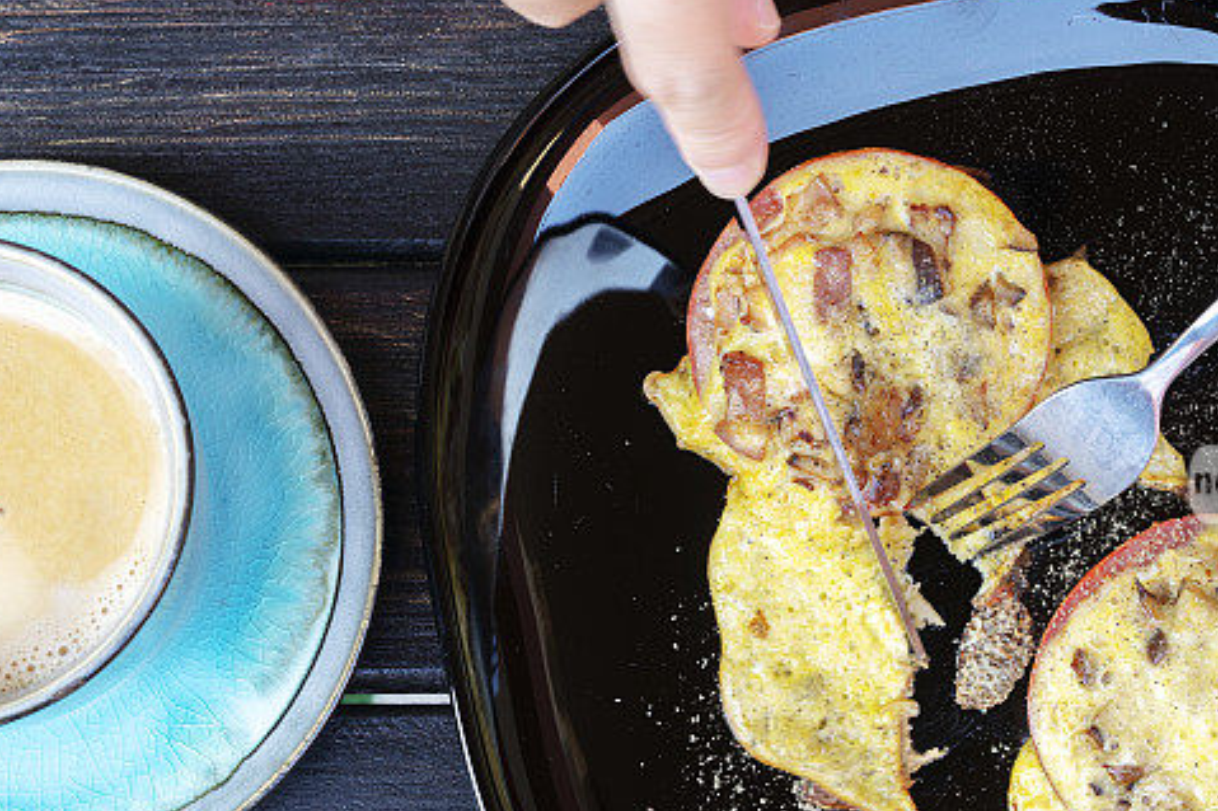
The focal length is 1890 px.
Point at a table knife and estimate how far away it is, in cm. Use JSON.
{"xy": [832, 433], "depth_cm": 36.6}
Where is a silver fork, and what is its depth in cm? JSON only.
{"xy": [1125, 408], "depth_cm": 38.1}
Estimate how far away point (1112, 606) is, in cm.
38.5
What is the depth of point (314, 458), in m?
0.362
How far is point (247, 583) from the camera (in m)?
0.358
